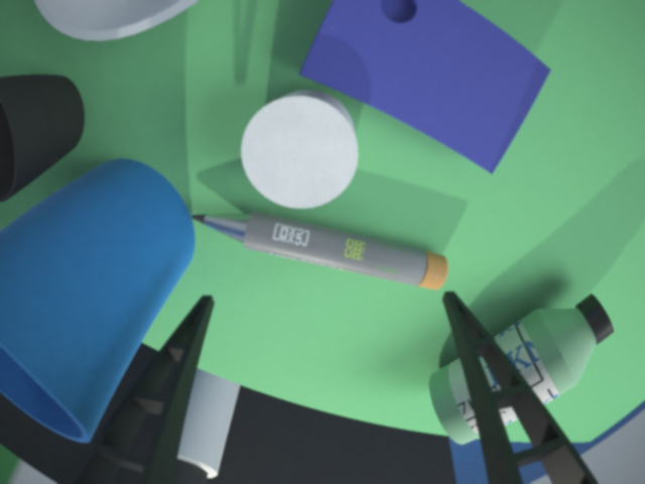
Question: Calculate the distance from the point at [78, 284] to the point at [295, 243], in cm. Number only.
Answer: 8.8

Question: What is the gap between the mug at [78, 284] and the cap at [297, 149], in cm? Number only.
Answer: 5.1

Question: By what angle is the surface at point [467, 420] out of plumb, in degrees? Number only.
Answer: 55

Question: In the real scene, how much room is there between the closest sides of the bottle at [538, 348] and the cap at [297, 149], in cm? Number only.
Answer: 13.5

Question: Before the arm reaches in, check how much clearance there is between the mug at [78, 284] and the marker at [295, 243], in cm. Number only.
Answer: 0.6

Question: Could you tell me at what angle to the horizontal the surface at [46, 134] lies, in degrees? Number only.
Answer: 84

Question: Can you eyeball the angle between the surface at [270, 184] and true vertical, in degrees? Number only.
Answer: 90

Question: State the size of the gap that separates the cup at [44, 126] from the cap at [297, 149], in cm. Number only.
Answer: 9.5

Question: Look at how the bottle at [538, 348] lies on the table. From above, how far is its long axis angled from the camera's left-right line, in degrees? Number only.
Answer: 45

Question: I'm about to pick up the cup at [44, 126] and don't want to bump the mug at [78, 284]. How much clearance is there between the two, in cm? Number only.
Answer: 1.2

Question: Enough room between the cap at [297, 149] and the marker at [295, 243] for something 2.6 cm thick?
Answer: no

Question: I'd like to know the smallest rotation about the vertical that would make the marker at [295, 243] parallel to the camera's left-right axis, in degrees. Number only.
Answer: 13

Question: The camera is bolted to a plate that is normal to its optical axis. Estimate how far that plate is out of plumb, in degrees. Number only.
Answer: 59

